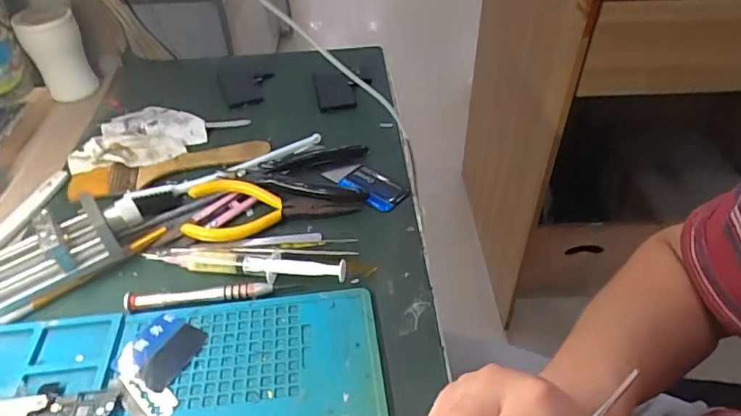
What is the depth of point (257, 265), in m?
0.338
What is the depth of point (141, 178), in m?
0.426
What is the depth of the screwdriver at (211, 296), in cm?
33.2
